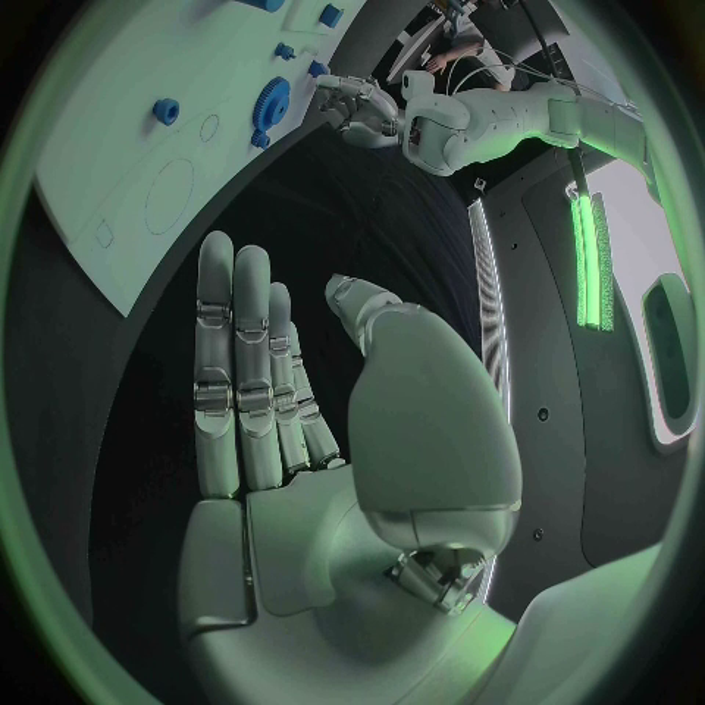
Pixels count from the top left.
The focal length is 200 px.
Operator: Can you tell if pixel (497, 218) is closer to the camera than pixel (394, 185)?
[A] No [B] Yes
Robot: [A]
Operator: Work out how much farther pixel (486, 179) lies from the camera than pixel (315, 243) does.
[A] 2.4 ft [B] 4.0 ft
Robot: [B]
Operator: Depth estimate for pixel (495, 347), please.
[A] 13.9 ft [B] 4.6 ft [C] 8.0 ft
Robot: [B]
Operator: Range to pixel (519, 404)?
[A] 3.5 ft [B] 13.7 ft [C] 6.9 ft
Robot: [A]
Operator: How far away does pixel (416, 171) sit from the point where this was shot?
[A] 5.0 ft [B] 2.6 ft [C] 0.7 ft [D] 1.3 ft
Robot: [A]
